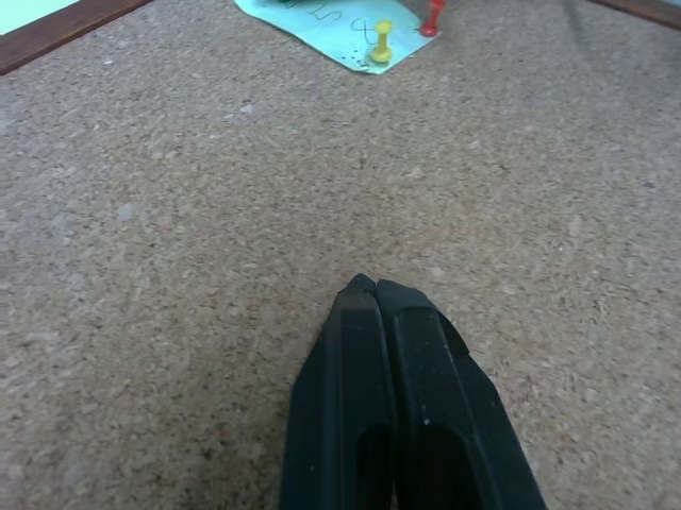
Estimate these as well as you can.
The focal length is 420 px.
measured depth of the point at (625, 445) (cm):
8.9
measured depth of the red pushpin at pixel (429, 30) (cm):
16.9
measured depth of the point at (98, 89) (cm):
14.3
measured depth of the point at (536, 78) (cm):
16.0
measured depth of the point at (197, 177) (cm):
12.3
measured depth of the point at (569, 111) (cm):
15.0
